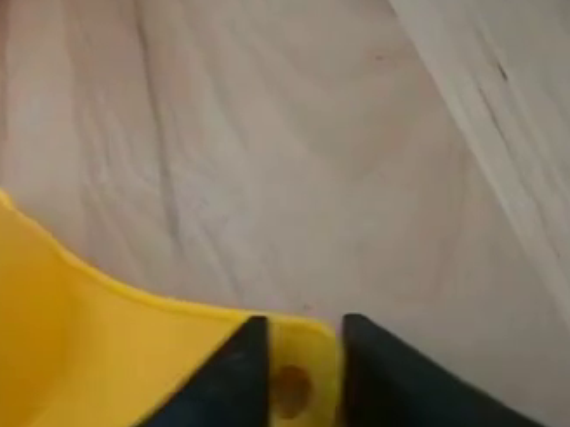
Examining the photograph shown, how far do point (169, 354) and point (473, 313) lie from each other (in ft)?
0.188

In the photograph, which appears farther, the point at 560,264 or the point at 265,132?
the point at 265,132

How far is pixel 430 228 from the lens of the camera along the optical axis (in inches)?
4.32

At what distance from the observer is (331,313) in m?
0.108

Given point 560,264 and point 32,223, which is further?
point 32,223

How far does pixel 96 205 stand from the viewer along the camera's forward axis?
13.9 cm

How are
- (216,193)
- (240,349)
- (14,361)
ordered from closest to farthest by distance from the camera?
(240,349)
(14,361)
(216,193)

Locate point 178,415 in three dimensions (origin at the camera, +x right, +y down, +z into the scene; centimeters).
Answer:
(-1.3, 2.4, 6.5)

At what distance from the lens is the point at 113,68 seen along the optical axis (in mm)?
158

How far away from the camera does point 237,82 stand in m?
0.141

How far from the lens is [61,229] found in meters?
0.139

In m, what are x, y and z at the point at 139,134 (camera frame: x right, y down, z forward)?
(-0.037, -0.020, 0.144)

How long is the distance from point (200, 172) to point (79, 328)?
0.045 meters

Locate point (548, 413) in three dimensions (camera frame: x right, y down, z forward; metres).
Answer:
(0.042, 0.032, 0.090)

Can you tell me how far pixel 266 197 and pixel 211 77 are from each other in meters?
0.040

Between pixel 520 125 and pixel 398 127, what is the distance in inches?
0.92

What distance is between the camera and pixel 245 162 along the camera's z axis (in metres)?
0.130

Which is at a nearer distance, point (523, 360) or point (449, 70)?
point (523, 360)

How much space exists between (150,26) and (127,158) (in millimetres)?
43

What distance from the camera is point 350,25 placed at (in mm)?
138

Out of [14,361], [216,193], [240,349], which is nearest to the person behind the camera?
[240,349]

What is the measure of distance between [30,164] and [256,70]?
0.068 meters

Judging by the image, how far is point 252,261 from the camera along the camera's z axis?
0.118 meters
